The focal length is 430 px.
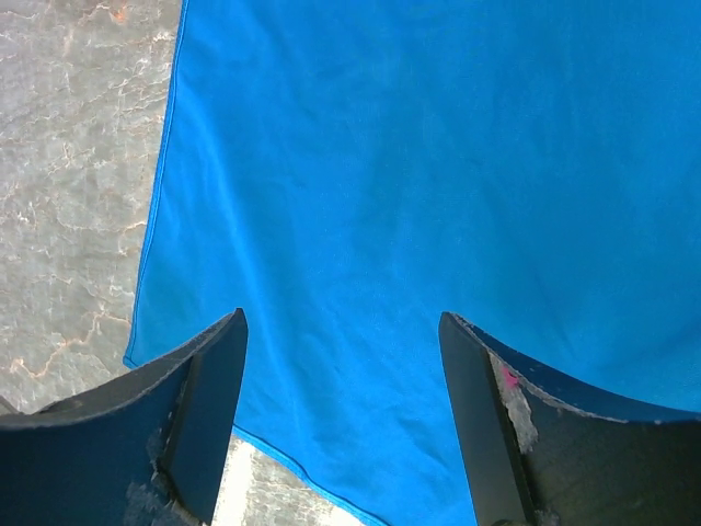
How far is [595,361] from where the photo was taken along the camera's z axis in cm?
20.7

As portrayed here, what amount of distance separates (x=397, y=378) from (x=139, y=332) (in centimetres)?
24.2

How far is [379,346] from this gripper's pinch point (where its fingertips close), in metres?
0.120

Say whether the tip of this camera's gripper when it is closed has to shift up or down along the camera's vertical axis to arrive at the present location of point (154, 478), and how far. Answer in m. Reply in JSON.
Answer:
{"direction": "down", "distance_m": 0.019}

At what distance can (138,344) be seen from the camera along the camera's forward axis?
37.5 cm

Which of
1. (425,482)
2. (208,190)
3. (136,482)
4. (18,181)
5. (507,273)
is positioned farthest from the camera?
(18,181)

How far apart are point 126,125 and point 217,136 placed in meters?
0.108

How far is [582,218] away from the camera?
0.673ft

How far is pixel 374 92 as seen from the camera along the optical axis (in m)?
0.252

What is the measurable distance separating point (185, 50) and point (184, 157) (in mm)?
79

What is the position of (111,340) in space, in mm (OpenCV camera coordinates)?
(-221, 71, 396)

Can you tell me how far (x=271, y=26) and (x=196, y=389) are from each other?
0.865ft

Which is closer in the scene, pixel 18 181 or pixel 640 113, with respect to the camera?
pixel 640 113

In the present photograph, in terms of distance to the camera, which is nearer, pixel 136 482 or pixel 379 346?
pixel 136 482

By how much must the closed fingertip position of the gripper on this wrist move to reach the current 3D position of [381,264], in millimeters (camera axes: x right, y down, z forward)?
(22, -20, 110)

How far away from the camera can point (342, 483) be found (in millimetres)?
282

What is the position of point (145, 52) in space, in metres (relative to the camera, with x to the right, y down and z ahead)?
(-0.165, -0.172, 0.344)

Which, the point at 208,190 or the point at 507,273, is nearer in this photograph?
the point at 507,273

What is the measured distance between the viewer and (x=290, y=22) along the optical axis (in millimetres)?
276

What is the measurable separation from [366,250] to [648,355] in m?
0.153

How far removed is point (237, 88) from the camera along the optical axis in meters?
0.301

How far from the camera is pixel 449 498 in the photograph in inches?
9.77

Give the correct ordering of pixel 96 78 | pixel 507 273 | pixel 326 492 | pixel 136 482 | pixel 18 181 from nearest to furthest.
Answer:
pixel 136 482
pixel 507 273
pixel 326 492
pixel 96 78
pixel 18 181

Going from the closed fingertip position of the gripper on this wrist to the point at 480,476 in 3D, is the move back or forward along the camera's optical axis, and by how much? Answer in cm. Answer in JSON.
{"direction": "back", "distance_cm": 4.3}

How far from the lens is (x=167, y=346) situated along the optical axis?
0.357m

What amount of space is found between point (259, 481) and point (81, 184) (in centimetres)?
31.1

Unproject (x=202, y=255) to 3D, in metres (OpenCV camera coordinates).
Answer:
(-0.113, -0.006, 0.330)
